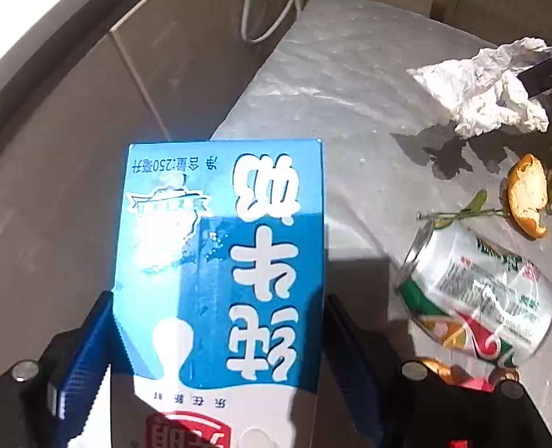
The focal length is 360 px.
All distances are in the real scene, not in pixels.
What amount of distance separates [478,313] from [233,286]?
167 millimetres

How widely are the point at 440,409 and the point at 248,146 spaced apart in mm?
88

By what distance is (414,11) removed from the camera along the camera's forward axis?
438 mm

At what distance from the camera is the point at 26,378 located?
0.198 ft

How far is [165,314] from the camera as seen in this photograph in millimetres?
98

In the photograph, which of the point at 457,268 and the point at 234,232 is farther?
the point at 457,268

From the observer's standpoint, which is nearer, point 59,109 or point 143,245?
point 143,245

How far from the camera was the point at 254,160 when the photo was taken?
10.7 centimetres

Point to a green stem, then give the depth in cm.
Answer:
[464,214], 26.2 cm

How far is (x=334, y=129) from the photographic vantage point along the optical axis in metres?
0.300

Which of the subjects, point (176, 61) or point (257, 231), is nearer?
point (257, 231)

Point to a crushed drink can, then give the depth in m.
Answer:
(480, 294), 0.189 m

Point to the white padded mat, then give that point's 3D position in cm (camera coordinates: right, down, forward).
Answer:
[347, 66], at (7.6, -15.4, 33.0)

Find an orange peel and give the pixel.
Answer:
[529,196]

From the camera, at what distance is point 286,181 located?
10.5 centimetres

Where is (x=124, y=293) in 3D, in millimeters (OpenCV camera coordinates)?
(-45, 21, 100)

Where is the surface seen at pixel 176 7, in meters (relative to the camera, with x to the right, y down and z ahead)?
(-0.090, -0.211, 0.295)

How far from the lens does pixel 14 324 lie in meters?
0.266

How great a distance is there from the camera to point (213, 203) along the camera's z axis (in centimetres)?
10.4

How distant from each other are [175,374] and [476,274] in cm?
17.6

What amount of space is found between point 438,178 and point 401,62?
137 millimetres
